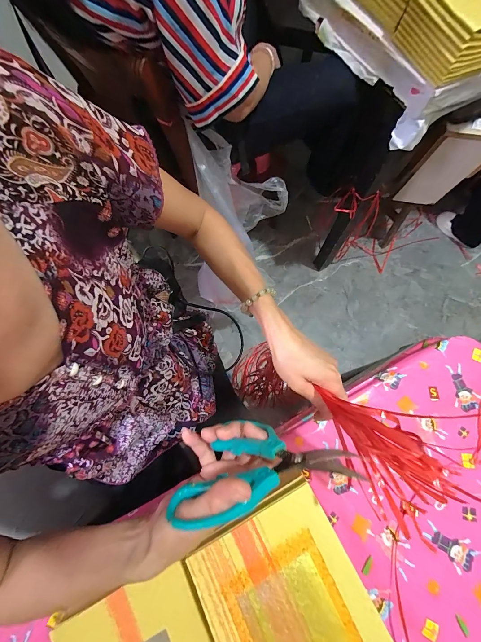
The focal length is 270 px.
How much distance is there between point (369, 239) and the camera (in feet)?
4.314

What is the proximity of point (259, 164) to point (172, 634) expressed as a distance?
1074mm

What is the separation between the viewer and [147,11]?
1.184 ft

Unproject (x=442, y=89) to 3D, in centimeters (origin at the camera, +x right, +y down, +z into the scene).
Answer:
(38.8, -44.6, 52.0)

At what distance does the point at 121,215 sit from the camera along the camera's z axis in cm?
28.5

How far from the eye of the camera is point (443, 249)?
131.0 centimetres

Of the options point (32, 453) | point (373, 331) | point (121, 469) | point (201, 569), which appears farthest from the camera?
point (373, 331)

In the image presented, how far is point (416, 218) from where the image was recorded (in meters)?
1.346

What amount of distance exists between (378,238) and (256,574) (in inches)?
54.67

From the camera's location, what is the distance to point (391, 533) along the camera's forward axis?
39.5 centimetres

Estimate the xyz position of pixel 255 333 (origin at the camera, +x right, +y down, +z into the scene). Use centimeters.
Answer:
(7.0, 5.6, 121.8)

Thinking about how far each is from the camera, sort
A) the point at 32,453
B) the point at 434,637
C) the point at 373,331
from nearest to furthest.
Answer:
the point at 32,453
the point at 434,637
the point at 373,331

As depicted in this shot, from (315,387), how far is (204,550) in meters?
0.221

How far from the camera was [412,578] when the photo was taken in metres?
0.379

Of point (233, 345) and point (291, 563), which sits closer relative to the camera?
point (291, 563)

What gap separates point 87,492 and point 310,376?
0.813 meters

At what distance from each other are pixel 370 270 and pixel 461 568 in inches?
44.71

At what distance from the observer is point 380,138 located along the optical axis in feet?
2.162

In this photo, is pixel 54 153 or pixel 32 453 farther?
pixel 32 453

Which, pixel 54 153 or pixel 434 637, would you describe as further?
pixel 434 637

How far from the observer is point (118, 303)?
11.21 inches

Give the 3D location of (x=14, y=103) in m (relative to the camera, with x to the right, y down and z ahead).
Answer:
(-0.143, -0.138, 0.171)

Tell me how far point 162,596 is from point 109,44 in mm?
777
